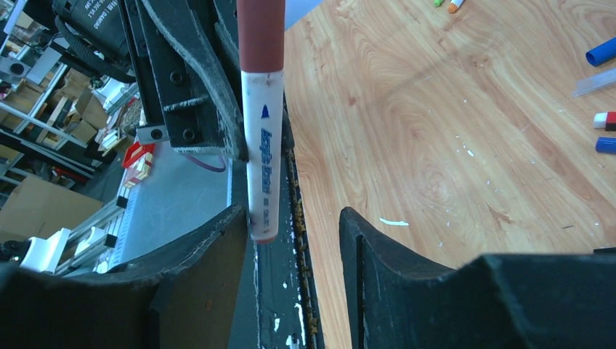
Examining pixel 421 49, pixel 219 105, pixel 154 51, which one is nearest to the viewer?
pixel 219 105

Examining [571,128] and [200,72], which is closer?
[200,72]

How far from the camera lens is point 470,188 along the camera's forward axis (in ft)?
0.997

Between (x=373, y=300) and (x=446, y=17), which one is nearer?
(x=373, y=300)

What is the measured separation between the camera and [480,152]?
1.033 feet

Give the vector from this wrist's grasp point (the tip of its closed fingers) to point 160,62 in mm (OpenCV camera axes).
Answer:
(-66, -73, 6)

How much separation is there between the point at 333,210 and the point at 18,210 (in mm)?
3545

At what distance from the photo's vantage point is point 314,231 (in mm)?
395

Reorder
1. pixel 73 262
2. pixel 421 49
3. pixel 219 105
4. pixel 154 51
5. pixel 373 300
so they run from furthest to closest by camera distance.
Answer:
1. pixel 73 262
2. pixel 421 49
3. pixel 154 51
4. pixel 219 105
5. pixel 373 300

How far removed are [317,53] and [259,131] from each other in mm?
534

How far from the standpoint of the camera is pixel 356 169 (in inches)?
15.82

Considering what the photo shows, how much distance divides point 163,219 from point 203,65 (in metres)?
0.590

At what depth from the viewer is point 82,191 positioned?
13.243 ft

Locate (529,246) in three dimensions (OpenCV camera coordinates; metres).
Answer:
(0.185, 0.060, 0.253)

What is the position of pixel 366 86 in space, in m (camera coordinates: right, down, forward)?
(0.092, -0.128, 0.463)

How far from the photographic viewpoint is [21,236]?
2.721 meters

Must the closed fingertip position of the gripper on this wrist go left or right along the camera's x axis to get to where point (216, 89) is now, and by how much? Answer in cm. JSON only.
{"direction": "left", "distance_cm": 2.9}

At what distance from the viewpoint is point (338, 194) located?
39.9 centimetres

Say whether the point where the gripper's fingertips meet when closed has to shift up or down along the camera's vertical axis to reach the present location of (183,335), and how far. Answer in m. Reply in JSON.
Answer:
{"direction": "down", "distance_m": 0.019}

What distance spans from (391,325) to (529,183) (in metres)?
0.282

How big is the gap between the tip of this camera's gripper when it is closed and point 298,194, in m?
0.296

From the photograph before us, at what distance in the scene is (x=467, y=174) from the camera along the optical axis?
312 millimetres

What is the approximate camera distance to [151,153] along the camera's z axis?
33.07 inches

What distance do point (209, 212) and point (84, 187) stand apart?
4.444 metres

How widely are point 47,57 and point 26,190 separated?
294.8cm

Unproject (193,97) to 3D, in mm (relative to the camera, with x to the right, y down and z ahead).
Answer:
(-58, -40, 163)

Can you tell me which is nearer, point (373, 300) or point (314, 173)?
point (373, 300)
